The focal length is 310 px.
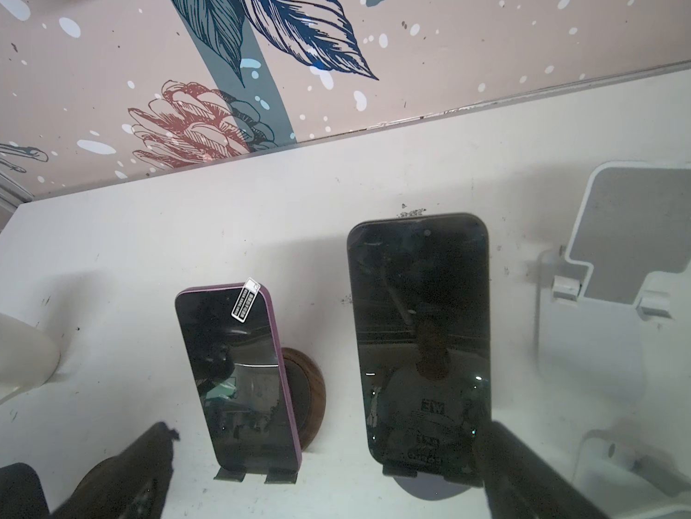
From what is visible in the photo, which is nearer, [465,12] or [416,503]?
[416,503]

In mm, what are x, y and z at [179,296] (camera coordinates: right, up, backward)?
(-117, -24, -211)

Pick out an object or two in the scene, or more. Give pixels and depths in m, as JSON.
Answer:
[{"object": "glossy black phone", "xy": [418, 322], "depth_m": 0.172}]

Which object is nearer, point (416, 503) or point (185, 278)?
point (416, 503)

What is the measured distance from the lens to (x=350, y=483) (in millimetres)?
254

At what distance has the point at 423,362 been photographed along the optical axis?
17.8 centimetres

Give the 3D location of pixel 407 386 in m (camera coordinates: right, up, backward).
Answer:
(0.035, -0.068, -0.184)

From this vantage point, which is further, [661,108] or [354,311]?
[661,108]

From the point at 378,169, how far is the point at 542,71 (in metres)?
0.241

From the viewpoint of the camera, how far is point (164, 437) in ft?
0.289

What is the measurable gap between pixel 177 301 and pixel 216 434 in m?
0.105

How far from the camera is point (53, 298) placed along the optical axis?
44.1 cm

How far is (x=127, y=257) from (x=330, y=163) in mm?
327

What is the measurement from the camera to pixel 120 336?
1.243 feet

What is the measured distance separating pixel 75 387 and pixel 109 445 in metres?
0.098

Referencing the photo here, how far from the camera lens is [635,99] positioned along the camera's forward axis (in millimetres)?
368

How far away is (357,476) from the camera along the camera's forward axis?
0.255 metres

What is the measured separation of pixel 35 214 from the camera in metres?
0.568
